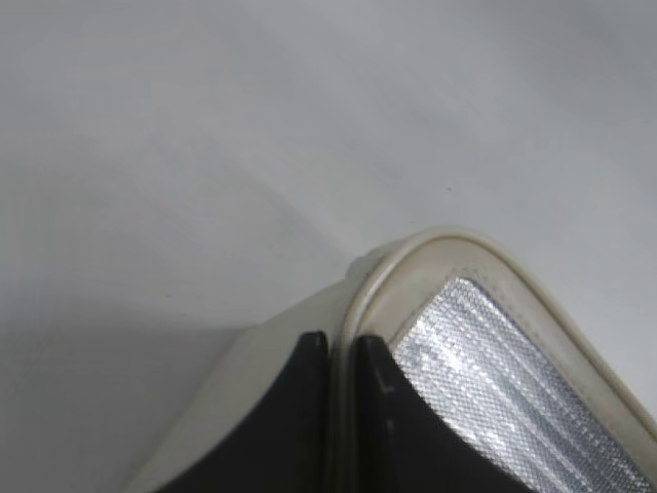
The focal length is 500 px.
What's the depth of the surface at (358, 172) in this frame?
33.3 cm
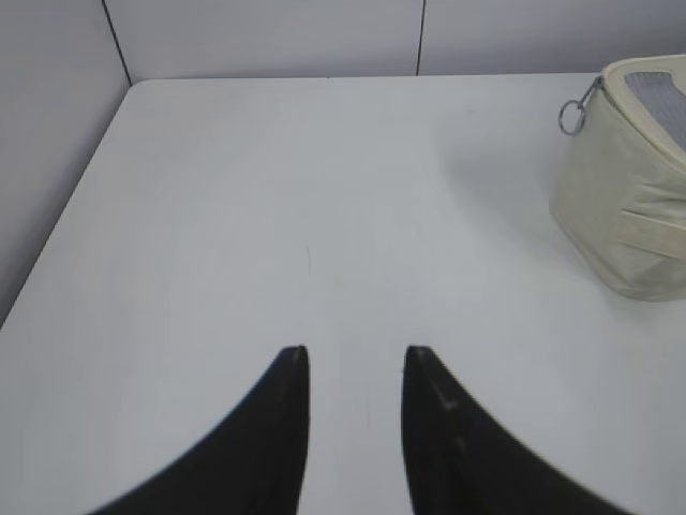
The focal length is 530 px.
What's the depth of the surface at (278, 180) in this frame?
59.8 cm
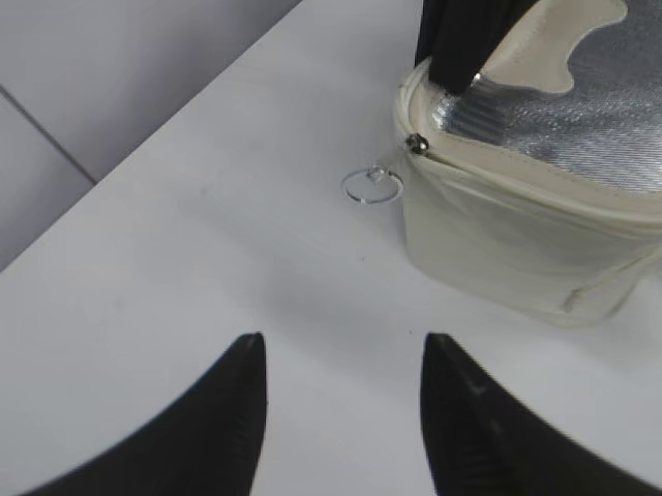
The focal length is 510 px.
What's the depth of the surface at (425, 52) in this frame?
26.2 cm
